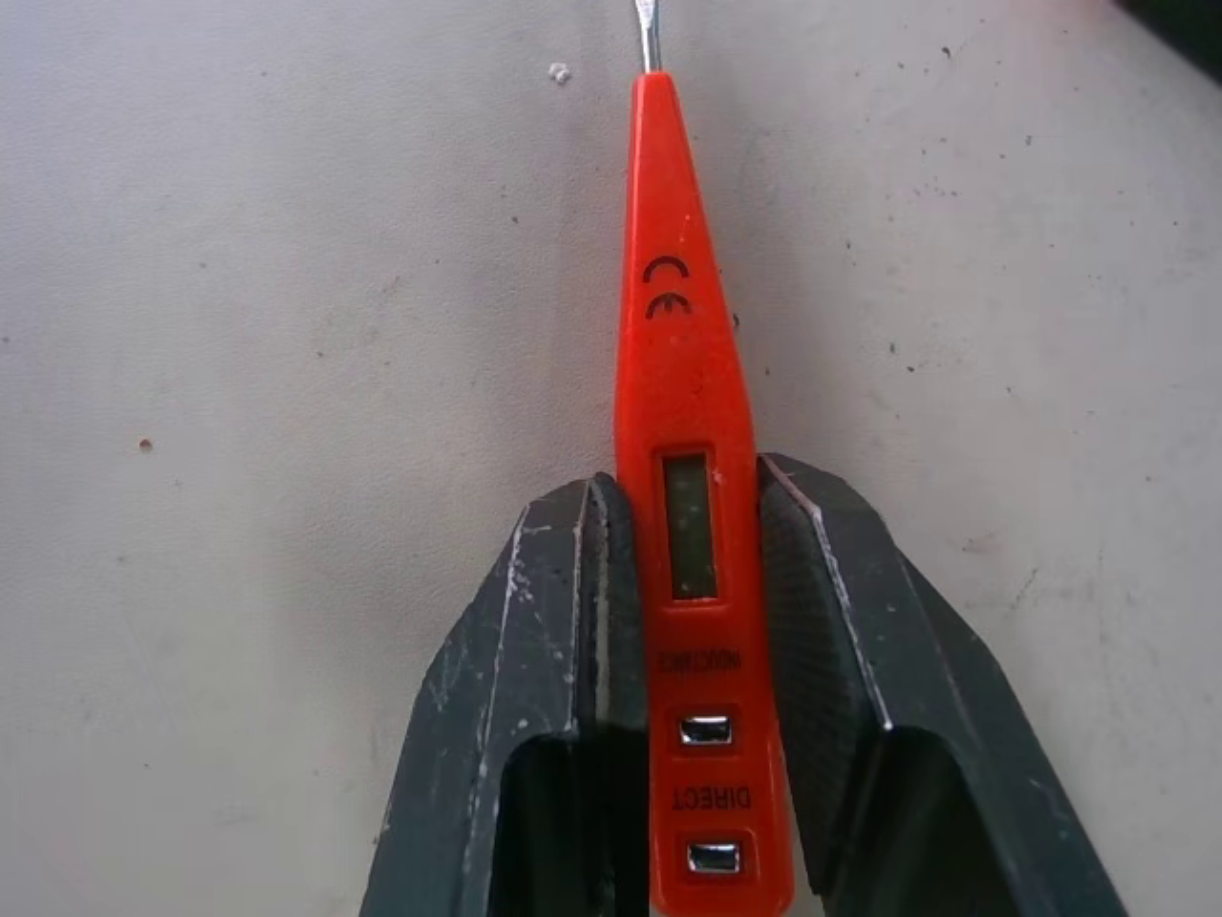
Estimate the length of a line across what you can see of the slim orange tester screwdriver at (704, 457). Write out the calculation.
Real size ≈ 1.7 cm
Opposite edges: (617, 465), (754, 454)
Size in the image = √((754 - 617)² + (465 - 454)²) = 137 px
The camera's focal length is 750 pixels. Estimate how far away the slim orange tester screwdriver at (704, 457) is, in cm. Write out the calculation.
Depth = focal length × real size / size in the image = 750 × 1.7 / 137 = 9.3 cm
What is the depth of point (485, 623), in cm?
6.8
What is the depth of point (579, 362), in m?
0.103
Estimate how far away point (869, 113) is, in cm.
10.5
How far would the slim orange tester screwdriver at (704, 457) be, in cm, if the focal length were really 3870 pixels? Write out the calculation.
Depth = focal length × real size / size in the image = 3870 × 1.7 / 137 = 48.0 cm
